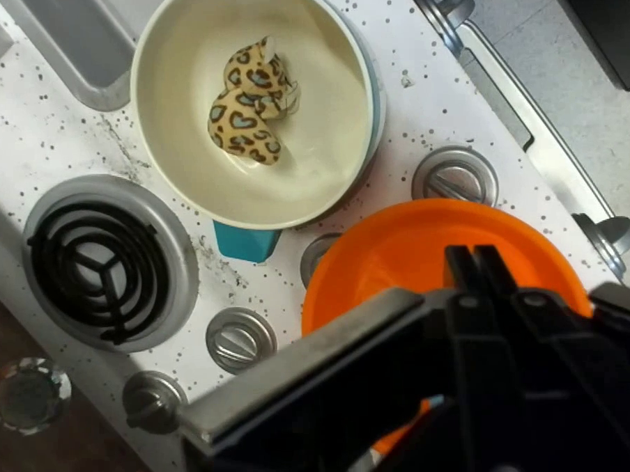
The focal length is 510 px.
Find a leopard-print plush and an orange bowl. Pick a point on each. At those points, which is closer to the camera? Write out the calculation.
Leopard-print plush: at (249, 106), depth ≈ 27.3 cm
Orange bowl: at (379, 262), depth ≈ 32.7 cm
Comparison: 27.3 < 32.7
Closer: leopard-print plush
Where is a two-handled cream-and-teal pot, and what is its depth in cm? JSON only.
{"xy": [315, 159], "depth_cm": 30.8}
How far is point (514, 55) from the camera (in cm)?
84.1
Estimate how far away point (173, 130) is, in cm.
28.5
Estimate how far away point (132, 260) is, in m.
0.368
